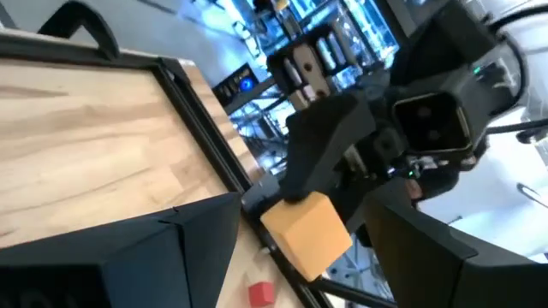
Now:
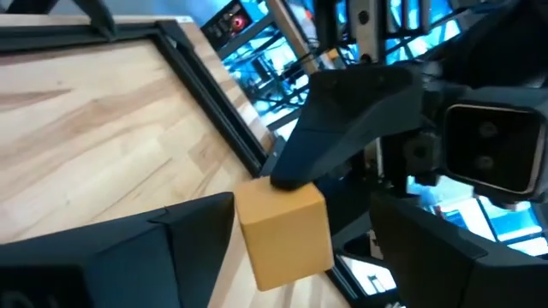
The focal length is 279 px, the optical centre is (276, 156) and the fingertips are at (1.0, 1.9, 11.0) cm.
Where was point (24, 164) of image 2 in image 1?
[10, 141]
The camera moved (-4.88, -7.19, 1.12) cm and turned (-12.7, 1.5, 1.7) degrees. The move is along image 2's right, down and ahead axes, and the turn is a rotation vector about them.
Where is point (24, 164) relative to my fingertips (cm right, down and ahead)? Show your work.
Same point in image 1: (10, 141)
Lens distortion: small
Without the rotation = (10, 141) rotated by (12.7, -1.5, -1.7) degrees = (-15, 85)
Shift in y = 85 − 164 = -79 px
Pixels from centre = 85 − 156 = -71 px
Depth = (focal length × move down − pixels from centre × move ahead) ÷ shift = (279 × (-7.19) − (-71) × 1.12) ÷ (-79) = (-2006.01 − (-79.52)) ÷ (-79) = -1926.49 ÷ (-79) = 24.4 cm
Right of the camera ≈ -22.4 cm
Down from the camera ≈ 0.7 cm
Offset = (right, down, depth) − fingertips = (-22.4, 0.7, 24.4) − (1.0, 1.9, 11.0) = (-23.4, -1.2, 13.4) cm
If I closed now, would that point be between the fingertips? no
